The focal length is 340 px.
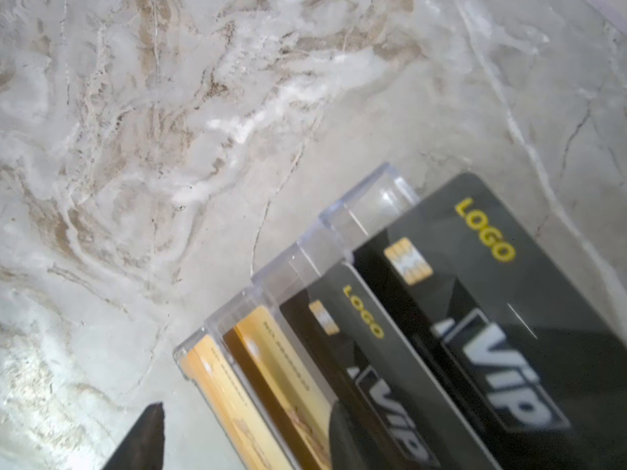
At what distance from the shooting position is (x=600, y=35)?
22.2cm

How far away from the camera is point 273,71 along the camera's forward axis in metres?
0.202

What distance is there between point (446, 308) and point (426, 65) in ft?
0.523

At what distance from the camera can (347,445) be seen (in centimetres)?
8.2

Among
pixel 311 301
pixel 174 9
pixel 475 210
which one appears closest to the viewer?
pixel 475 210

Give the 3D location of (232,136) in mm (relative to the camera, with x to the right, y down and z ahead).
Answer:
(-48, -54, 194)

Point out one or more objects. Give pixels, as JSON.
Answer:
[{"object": "clear acrylic tiered rack", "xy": [375, 198]}]

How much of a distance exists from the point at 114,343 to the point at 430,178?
0.625 ft

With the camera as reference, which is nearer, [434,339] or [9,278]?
[434,339]

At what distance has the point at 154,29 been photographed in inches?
7.84

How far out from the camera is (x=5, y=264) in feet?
0.559

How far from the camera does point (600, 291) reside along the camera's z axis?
19.9cm

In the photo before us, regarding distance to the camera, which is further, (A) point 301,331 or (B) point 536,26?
(B) point 536,26

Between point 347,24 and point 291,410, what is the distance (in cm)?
19.8

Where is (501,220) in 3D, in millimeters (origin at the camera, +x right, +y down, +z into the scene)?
(40, -3, 84)

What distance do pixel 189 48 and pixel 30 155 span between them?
11.5cm

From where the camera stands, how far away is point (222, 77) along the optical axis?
0.651ft

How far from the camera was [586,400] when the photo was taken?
88 mm
